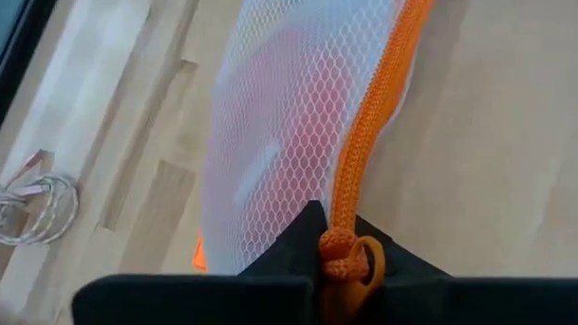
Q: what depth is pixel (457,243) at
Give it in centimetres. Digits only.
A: 21.8
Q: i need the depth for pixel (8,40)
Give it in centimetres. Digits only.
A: 35.6
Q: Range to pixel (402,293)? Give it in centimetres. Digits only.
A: 4.3
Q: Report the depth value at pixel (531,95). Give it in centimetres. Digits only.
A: 22.4
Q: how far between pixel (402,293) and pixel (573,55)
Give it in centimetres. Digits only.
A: 27.9
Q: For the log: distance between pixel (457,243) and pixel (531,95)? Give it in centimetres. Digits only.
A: 12.2
